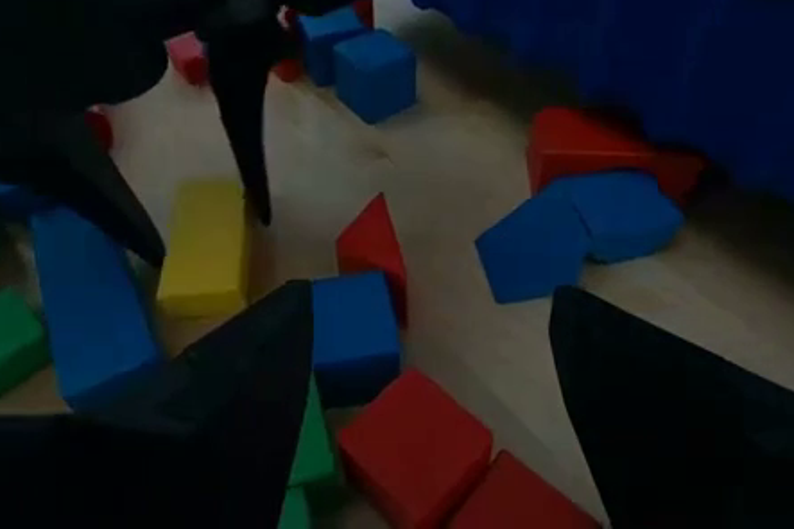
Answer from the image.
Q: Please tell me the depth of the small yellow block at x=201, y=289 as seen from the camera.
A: 20.2 cm
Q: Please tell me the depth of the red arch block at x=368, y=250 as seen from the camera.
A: 19.2 cm
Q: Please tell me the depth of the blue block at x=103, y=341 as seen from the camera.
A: 18.9 cm
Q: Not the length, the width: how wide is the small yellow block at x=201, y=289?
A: 3.0 cm
